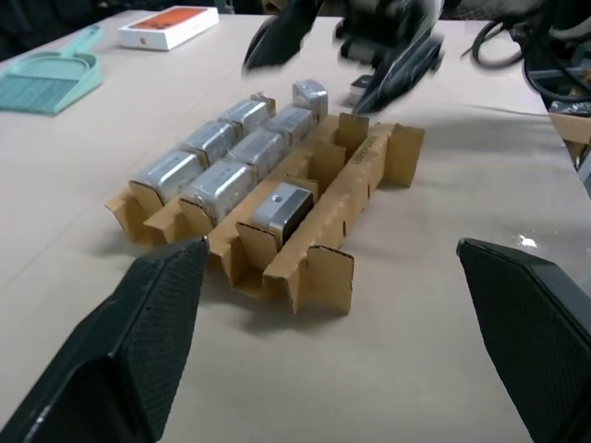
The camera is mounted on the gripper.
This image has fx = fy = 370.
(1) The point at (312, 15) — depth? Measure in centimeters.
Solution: 21.9cm.
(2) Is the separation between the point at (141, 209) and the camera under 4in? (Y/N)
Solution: N.
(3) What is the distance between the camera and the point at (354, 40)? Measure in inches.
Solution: 9.0in.
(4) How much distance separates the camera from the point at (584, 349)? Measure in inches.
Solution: 2.2in.
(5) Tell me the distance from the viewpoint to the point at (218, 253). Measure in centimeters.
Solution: 20.9cm.
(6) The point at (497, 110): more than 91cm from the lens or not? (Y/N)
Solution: N.
